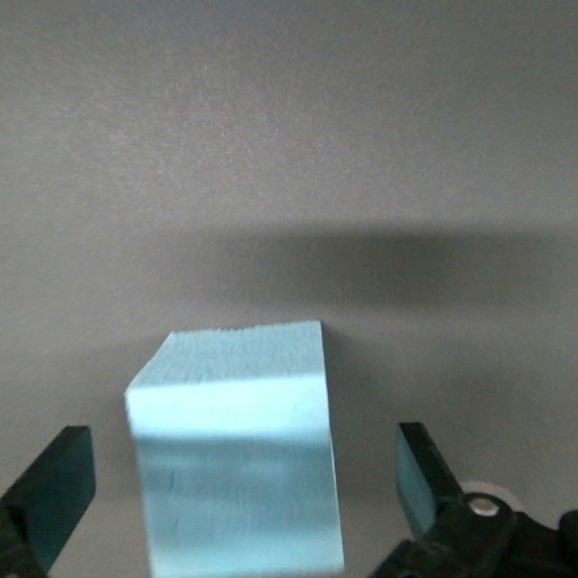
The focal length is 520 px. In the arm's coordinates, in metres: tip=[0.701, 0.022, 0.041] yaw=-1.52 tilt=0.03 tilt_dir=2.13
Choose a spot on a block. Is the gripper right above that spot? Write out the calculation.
Block: pixel (235, 465)
Spot straight below the gripper: (247, 458)
Error right in the picture ≈ -0.001 m
Error up in the picture ≈ 0.007 m
Picture right, in the arm's axes = (cos(yaw), sin(yaw)) = (cos(-1.52), sin(-1.52)) = (0.051, -0.999)
Picture up, in the arm's axes = (-sin(yaw), cos(yaw)) = (0.999, 0.051)
Move = error right × picture right + error up × picture up = -0.001 × (0.051, -0.999) + 0.007 × (0.999, 0.051) = (0.007, 0.001) m
Goal = tip + move = (0.701, 0.022) + (0.007, 0.001) = (0.708, 0.023) m
Distance to move = √(0.007² + 0.001²) = 0.007 m
Lined up (within 0.02 m)? 0.007 < 0.02, so yes
